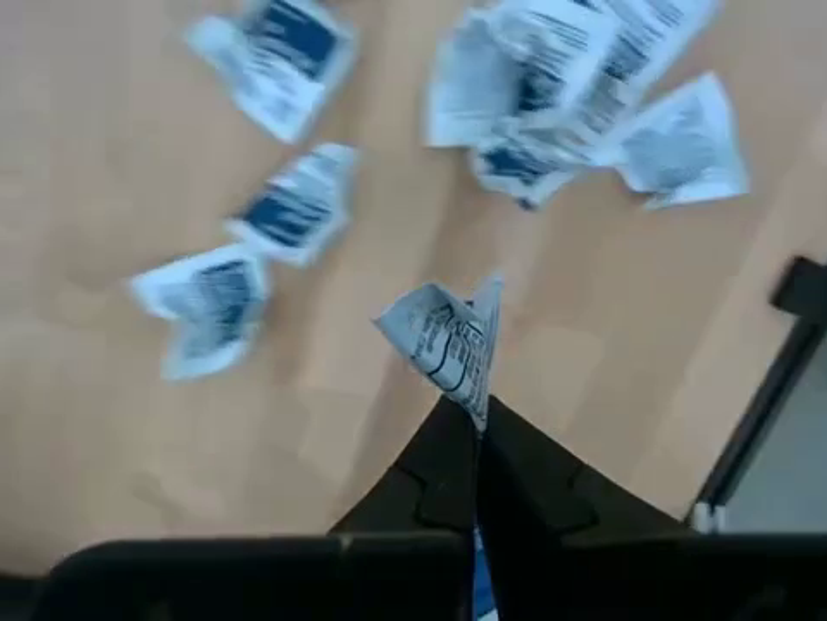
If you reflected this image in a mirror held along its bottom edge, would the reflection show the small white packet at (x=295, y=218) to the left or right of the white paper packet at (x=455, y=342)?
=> Left
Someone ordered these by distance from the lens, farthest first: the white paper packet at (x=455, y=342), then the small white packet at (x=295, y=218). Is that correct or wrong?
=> Wrong
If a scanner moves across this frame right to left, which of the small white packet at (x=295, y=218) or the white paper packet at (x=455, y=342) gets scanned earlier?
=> The white paper packet
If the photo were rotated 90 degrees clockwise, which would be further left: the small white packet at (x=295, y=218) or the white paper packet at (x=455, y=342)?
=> The white paper packet
